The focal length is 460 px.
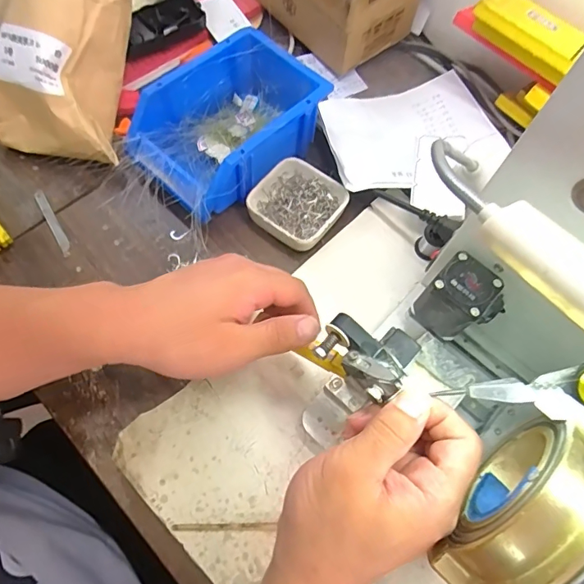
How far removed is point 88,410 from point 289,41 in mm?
498

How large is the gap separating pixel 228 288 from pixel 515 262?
172 millimetres

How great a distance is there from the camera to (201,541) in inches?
13.83

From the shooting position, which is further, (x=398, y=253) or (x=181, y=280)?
(x=398, y=253)

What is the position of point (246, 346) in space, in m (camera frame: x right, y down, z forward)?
(-0.029, 0.035, 0.289)

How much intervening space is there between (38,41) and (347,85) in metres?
0.329

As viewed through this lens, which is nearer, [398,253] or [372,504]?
[372,504]

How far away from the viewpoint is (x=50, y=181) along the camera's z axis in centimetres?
47.9

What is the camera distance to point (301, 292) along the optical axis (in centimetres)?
32.4

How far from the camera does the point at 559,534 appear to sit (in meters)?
0.197

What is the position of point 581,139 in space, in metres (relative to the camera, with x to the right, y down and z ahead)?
(0.126, -0.067, 0.200)

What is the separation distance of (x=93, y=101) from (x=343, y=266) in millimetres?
302

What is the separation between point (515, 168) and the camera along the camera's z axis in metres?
0.229

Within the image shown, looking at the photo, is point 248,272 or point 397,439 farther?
point 248,272

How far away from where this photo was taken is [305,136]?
47.1 cm

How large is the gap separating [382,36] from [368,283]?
0.304m

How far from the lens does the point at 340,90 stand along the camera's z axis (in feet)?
1.815

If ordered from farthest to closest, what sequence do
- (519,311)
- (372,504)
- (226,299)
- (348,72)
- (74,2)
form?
(348,72) > (74,2) > (519,311) > (226,299) > (372,504)

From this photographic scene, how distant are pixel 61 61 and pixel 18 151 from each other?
0.114 meters

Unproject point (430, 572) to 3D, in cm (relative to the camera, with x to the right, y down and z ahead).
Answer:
(10.7, 21.7, 35.3)

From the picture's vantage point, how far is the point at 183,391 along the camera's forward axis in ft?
1.293

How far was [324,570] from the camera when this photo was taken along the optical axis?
225 millimetres

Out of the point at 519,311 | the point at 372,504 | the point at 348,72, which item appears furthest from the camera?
the point at 348,72
